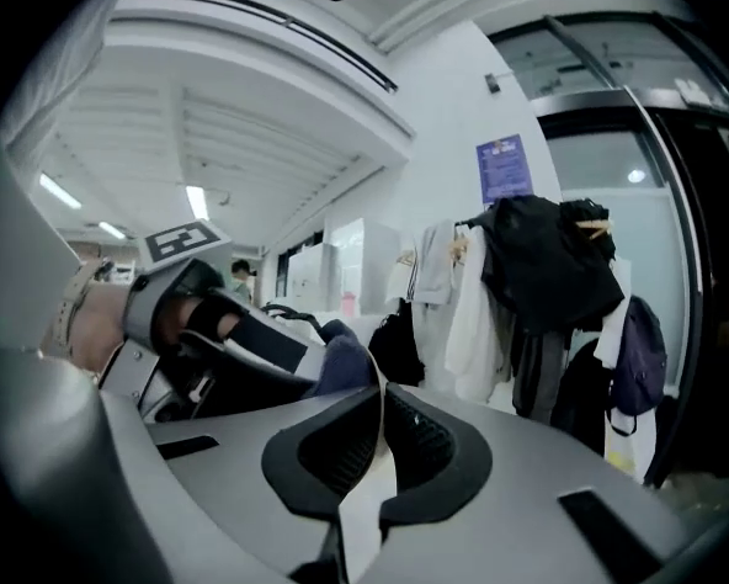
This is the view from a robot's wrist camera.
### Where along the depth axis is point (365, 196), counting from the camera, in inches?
approx. 71.8 in

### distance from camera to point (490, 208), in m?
approx. 0.692 m

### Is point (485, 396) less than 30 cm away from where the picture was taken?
nope

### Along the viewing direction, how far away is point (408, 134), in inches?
approx. 54.3 in

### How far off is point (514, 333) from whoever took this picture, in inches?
approx. 26.7 in

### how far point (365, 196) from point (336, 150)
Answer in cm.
approx. 59.5 cm

